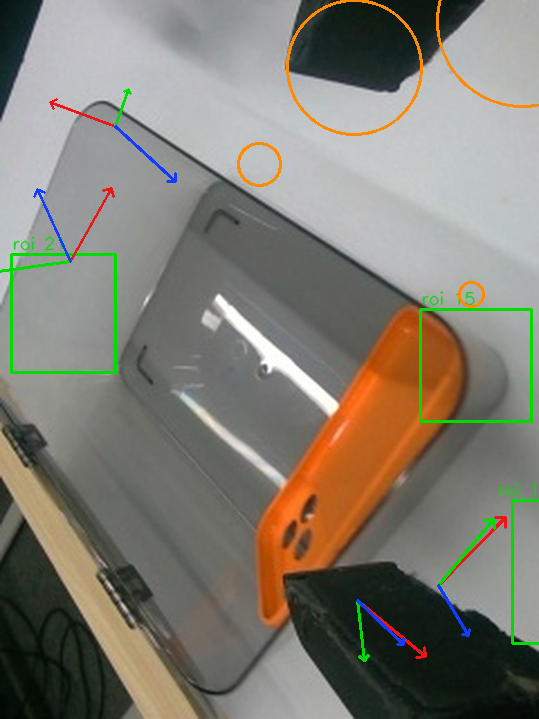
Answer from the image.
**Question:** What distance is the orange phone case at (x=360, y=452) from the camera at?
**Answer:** Approximately 24.4 cm.

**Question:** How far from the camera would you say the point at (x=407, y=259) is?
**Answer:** Approximately 25.2 cm.

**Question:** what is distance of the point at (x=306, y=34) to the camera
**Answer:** Approximately 7.8 cm.

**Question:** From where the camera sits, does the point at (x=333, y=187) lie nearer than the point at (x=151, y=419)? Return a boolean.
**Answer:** True

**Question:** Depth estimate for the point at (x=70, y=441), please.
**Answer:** Approximately 28.4 cm.

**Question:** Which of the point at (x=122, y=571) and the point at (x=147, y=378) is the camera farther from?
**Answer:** The point at (x=147, y=378).

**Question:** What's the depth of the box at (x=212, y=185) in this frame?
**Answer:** Approximately 32.4 cm.

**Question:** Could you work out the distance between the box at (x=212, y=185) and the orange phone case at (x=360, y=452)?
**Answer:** Approximately 19.9 cm.

